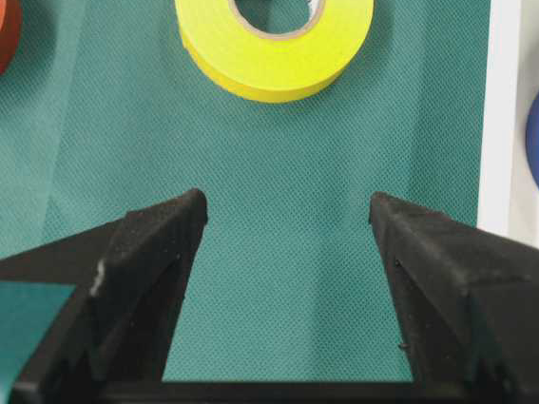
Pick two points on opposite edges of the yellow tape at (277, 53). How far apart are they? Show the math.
Physical size ≈ 6.9 cm
Opposite edges: (179, 25), (370, 25)
Size in the image = 370 - 179 = 191 px
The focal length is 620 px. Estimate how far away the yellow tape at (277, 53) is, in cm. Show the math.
Distance = focal length · physical size / size in the image = 620 · 6.9 / 191 = 22.4 cm
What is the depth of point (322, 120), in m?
0.243
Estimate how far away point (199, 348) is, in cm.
22.5
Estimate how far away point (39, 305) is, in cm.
8.2
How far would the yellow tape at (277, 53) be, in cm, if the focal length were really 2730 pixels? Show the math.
Distance = focal length · physical size / size in the image = 2730 · 6.9 / 191 = 98.6 cm
